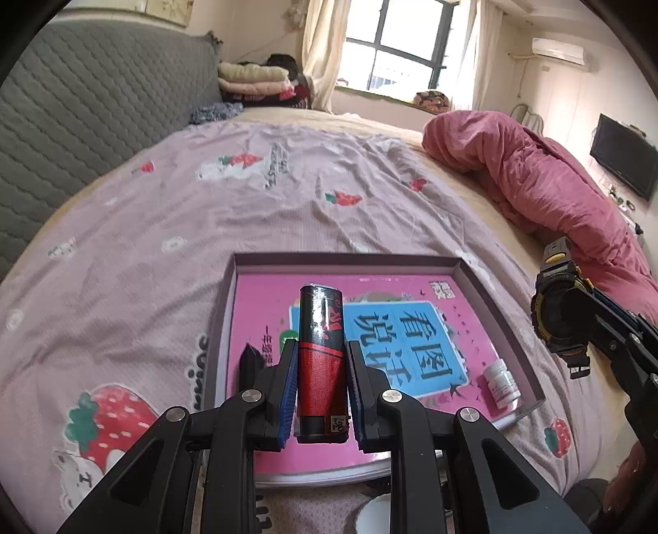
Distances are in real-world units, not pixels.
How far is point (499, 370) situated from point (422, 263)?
0.562 ft

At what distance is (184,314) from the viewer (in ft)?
0.751

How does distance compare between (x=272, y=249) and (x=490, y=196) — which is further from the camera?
(x=490, y=196)

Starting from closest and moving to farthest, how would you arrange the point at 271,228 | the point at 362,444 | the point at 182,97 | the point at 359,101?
1. the point at 362,444
2. the point at 271,228
3. the point at 182,97
4. the point at 359,101

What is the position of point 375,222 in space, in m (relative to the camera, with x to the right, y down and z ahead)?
(0.086, -0.101, 0.419)

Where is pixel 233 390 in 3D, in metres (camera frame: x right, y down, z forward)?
(-0.074, 0.088, 0.183)

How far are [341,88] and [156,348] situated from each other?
2956mm

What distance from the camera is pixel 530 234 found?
0.585 meters

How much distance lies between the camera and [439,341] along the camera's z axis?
9.81 inches

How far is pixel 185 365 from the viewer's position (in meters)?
0.194

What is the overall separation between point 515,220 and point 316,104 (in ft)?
7.141

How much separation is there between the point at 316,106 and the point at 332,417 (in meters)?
2.601

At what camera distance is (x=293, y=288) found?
0.916ft

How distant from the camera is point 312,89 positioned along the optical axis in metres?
1.885

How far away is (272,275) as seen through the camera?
0.287m

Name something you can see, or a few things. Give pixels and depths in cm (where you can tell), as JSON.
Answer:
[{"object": "rolled pink quilt", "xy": [535, 173]}, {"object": "shallow grey box", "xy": [465, 267], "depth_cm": 31.5}, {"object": "watch", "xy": [555, 314]}, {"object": "lilac strawberry-print sheet", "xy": [246, 214], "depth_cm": 37.9}, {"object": "small white bottle", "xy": [500, 386], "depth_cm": 18.6}]

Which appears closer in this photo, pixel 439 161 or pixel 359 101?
pixel 439 161

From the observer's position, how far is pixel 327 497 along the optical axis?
0.446 feet
